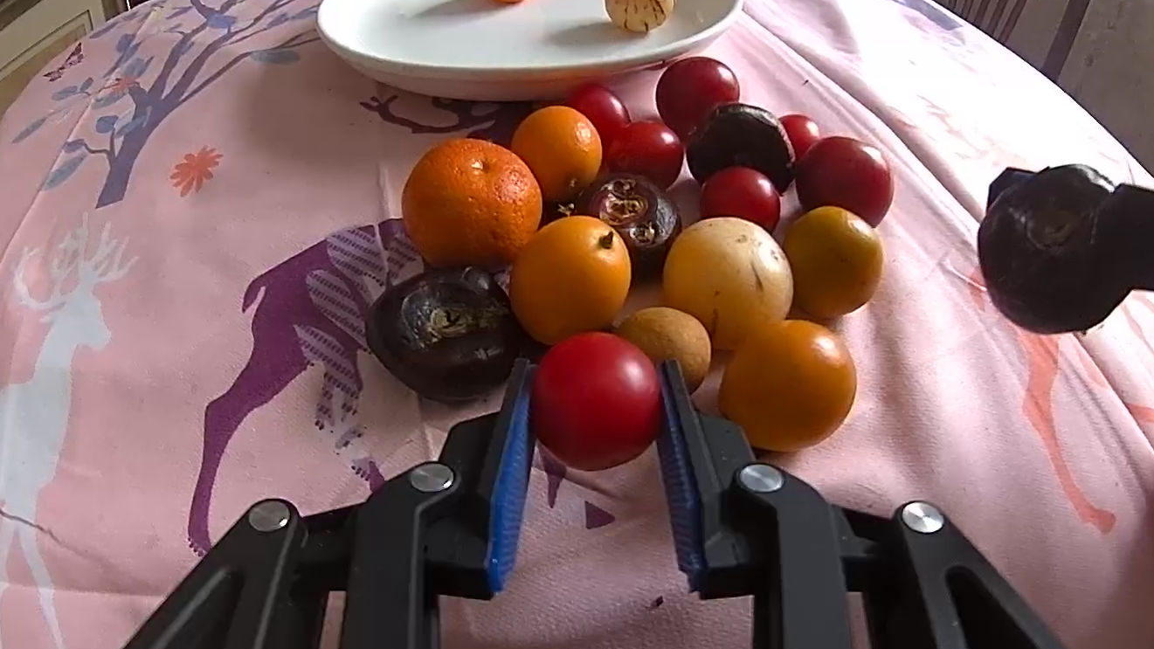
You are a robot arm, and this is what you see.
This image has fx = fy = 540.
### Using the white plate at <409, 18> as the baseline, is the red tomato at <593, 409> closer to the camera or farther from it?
Closer

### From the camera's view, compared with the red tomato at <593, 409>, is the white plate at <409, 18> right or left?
Left

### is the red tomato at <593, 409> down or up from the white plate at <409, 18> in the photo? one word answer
Down

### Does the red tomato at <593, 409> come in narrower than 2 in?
Yes

